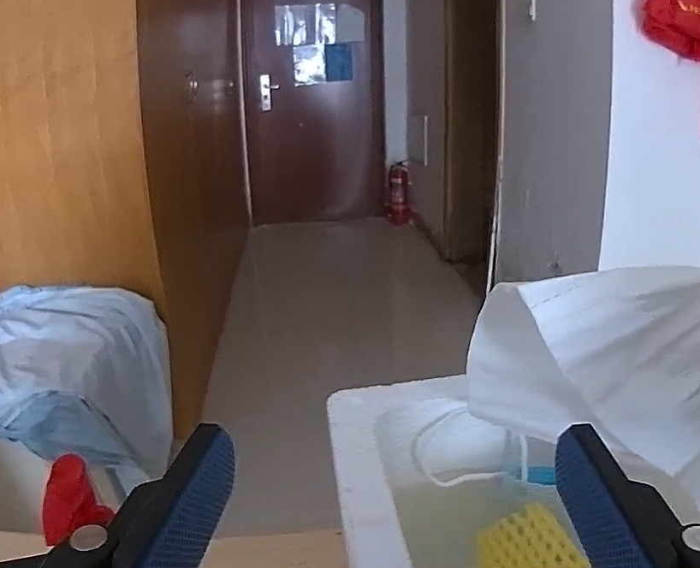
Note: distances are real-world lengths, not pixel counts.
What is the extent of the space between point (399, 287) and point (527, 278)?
87.9 centimetres

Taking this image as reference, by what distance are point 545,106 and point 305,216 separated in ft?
8.21

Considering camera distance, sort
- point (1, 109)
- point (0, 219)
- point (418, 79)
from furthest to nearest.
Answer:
point (418, 79) > point (0, 219) > point (1, 109)

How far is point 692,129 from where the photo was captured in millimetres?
1291

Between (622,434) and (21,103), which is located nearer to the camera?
(622,434)

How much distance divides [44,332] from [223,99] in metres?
1.97

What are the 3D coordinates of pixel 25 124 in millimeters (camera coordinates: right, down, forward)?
(-904, -437, 1208)

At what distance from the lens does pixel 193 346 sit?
176.2 cm

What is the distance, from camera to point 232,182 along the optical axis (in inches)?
119.31

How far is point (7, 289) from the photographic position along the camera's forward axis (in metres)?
1.37

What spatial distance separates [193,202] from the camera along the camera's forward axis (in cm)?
190.7

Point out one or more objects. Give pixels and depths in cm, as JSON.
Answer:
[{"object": "foam box", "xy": [380, 551], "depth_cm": 16.2}, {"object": "wardrobe", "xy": [64, 37], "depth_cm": 114.0}]

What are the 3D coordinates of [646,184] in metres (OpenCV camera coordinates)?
(0.860, -0.296, 1.346)

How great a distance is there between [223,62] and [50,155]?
5.818ft

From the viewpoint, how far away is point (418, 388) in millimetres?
250

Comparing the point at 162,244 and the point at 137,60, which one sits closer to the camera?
the point at 137,60

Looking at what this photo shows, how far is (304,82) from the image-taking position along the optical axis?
3578 mm

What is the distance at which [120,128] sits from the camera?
1.26 metres
